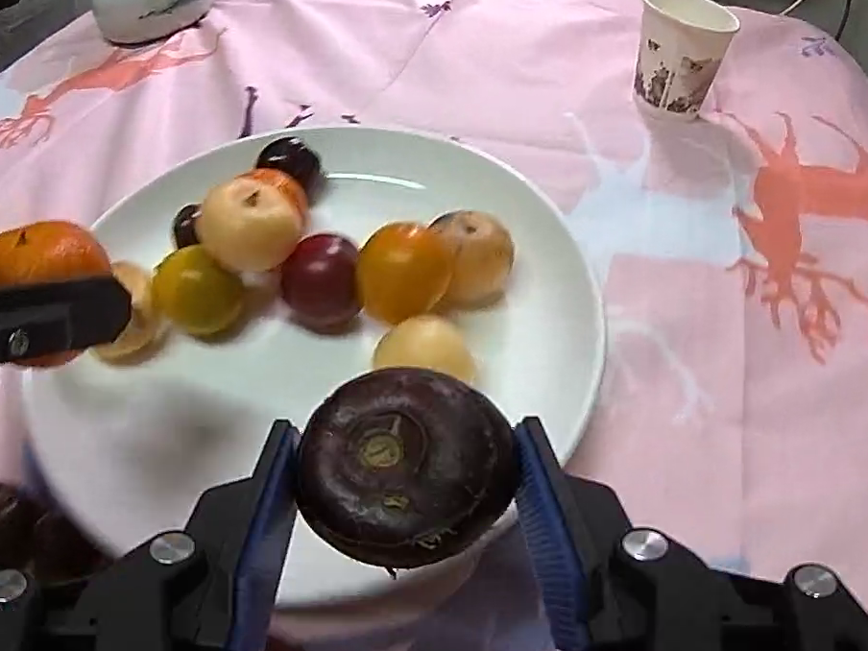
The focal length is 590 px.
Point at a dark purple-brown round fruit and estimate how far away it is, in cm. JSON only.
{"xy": [410, 466], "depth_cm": 10.3}
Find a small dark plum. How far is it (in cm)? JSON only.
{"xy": [287, 154], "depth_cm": 30.6}
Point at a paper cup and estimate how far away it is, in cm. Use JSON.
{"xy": [687, 33], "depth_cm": 32.8}
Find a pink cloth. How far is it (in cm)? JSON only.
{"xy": [810, 393], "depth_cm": 22.5}
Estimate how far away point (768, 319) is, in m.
0.256
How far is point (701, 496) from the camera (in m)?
0.201
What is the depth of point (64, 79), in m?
0.492
